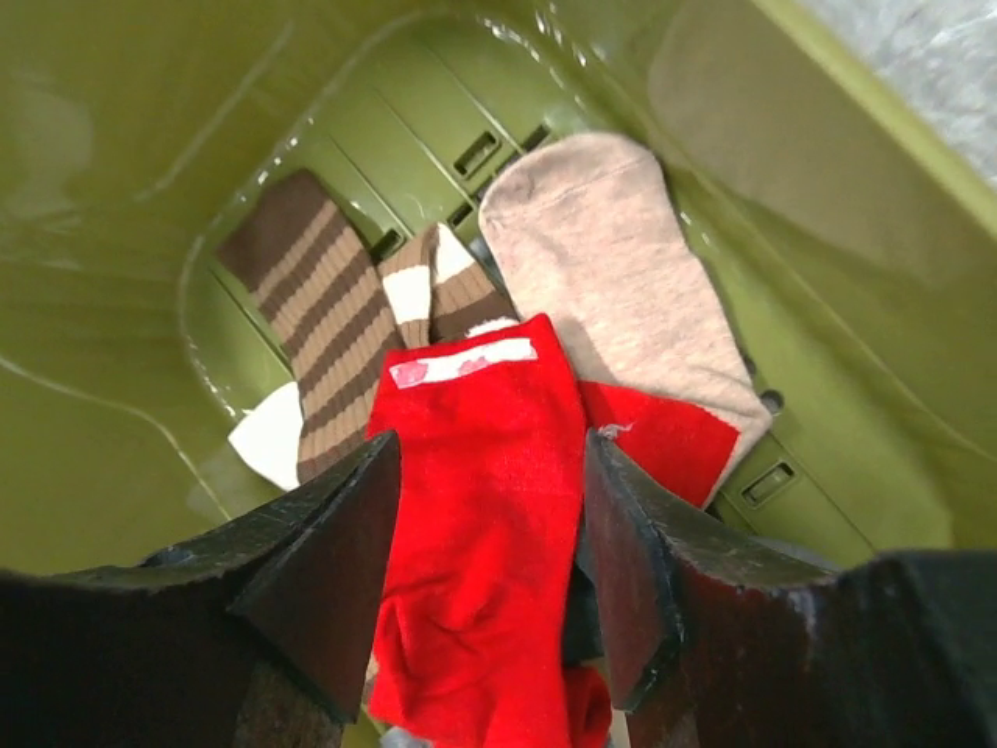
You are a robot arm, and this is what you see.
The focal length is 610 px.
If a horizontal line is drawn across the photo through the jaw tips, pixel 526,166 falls above it.
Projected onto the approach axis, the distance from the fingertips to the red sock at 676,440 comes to 44 mm.
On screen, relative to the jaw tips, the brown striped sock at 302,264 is higher.
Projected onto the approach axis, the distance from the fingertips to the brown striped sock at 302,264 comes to 145 mm.
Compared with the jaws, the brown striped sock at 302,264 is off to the left.
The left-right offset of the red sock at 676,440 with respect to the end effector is 66 mm right.
